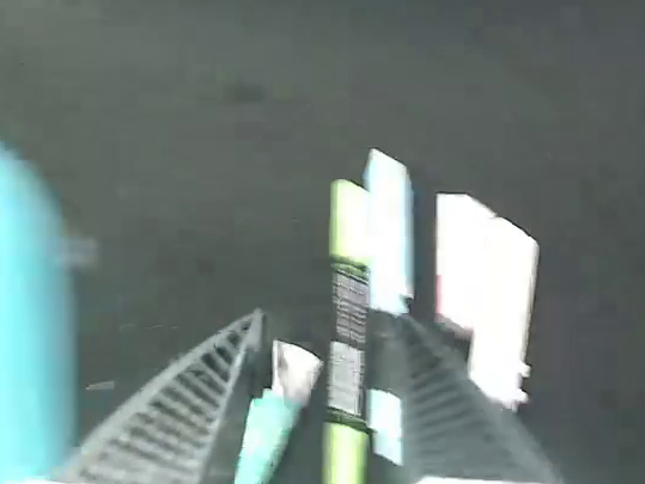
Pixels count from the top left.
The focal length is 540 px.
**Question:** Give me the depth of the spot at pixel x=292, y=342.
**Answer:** about 24.9 cm

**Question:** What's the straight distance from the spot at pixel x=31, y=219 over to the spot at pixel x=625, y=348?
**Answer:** about 29.3 cm

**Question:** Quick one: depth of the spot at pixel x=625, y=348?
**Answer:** about 23.7 cm

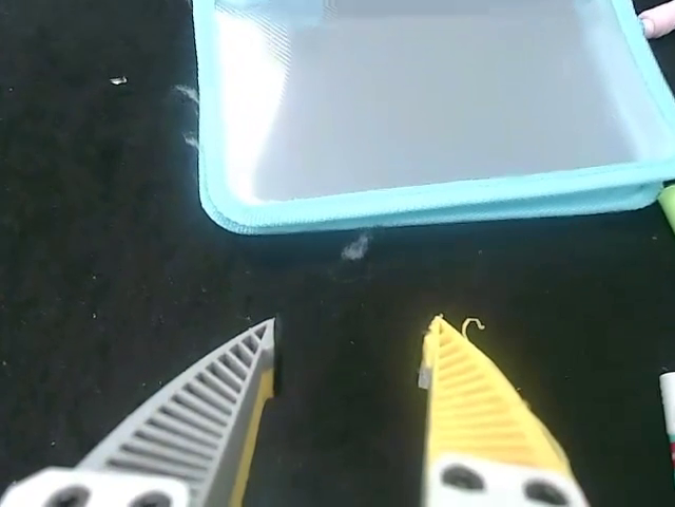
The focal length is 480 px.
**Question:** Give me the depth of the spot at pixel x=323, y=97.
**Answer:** about 24.0 cm

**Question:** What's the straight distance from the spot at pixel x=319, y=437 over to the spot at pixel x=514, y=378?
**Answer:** about 7.9 cm

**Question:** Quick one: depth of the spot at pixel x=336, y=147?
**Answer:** about 22.8 cm

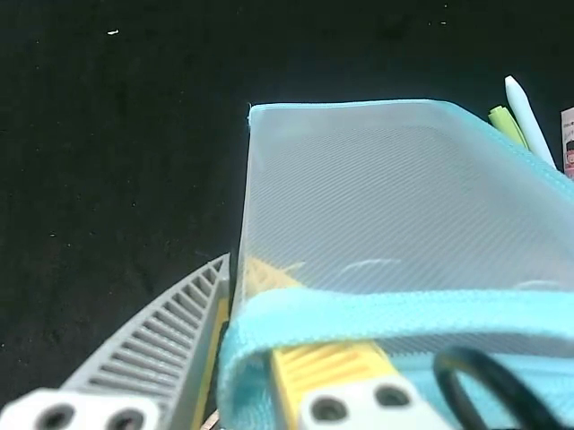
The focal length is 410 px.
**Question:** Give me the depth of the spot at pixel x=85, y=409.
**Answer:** about 7.1 cm

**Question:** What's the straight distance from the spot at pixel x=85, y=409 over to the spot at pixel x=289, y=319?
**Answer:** about 4.5 cm

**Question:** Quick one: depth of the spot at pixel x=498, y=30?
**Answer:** about 28.1 cm

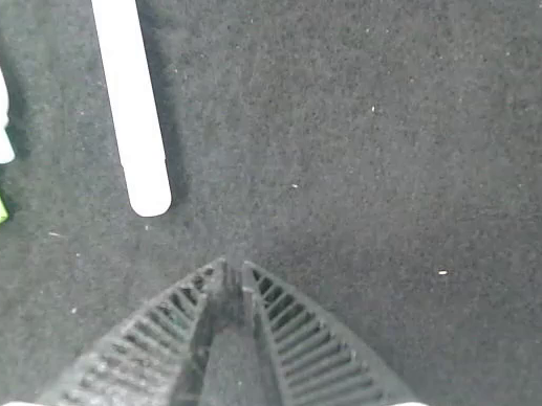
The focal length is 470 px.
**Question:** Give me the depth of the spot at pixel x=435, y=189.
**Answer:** about 13.9 cm

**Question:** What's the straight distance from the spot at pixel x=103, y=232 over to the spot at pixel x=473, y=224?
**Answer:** about 10.9 cm

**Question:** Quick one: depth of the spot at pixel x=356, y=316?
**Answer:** about 13.9 cm

